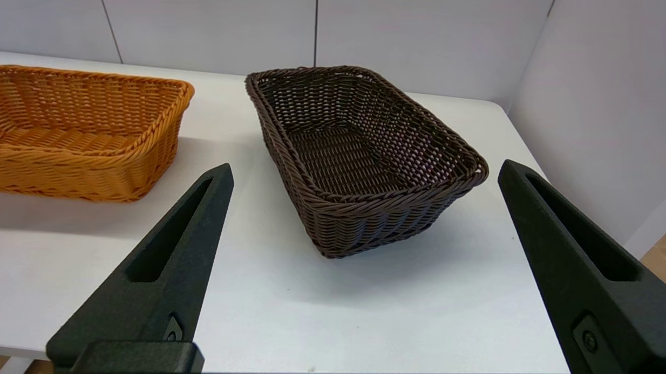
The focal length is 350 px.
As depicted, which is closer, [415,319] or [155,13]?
[415,319]

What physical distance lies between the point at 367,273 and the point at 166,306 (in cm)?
27.2

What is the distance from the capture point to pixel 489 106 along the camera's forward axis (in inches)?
25.34

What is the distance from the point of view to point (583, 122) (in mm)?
461

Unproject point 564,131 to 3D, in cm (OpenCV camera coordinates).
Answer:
(33.3, -7.9, 49.7)

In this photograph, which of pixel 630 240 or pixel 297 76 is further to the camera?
pixel 297 76

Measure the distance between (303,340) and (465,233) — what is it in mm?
211

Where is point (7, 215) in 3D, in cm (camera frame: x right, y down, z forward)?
(-33.7, 2.9, 35.9)

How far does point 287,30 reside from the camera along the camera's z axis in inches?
24.03

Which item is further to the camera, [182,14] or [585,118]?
[182,14]

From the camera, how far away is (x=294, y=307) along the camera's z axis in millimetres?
297

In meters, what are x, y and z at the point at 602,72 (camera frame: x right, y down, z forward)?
(0.339, -0.144, 0.435)

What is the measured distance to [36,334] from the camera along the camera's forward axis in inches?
10.44

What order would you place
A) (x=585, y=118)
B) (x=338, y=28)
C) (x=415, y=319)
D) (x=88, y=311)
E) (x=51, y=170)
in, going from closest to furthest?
(x=88, y=311) < (x=415, y=319) < (x=51, y=170) < (x=585, y=118) < (x=338, y=28)

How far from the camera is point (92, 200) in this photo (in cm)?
38.1

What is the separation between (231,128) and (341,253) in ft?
0.95

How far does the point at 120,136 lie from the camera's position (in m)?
0.48

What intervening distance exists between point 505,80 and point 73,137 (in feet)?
2.30

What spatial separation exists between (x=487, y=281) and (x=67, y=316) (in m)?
0.36

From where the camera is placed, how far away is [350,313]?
11.68 inches

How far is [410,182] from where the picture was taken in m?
0.41

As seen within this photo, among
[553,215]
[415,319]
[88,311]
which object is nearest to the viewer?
[88,311]

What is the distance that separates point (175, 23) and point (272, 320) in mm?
571
